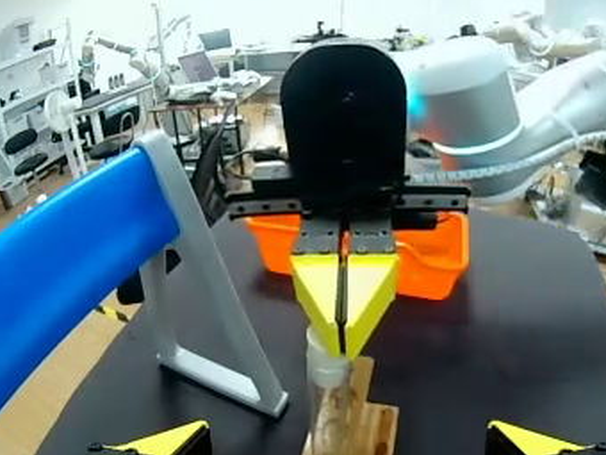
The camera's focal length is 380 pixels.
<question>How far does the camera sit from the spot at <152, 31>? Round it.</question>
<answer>201 in</answer>
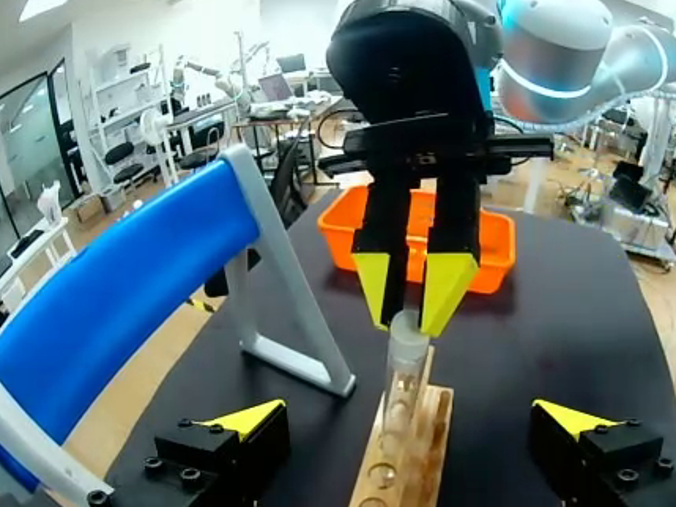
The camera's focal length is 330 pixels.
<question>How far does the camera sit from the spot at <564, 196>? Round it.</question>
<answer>86 in</answer>
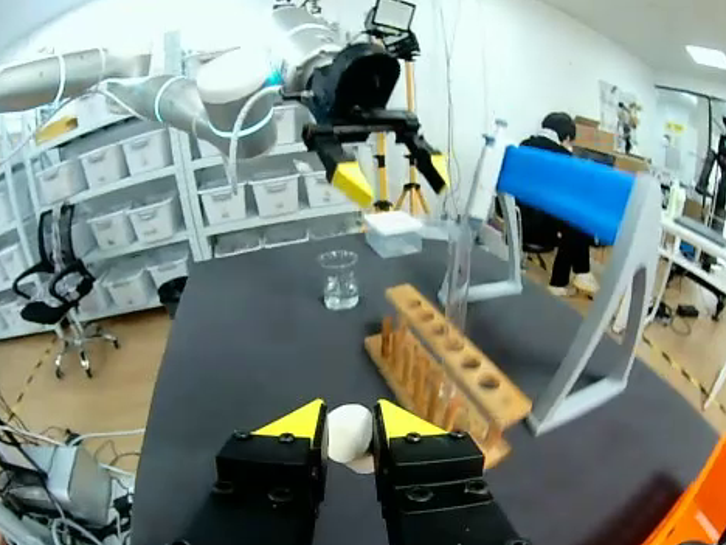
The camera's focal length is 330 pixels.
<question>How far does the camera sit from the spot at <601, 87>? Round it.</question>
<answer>111 in</answer>
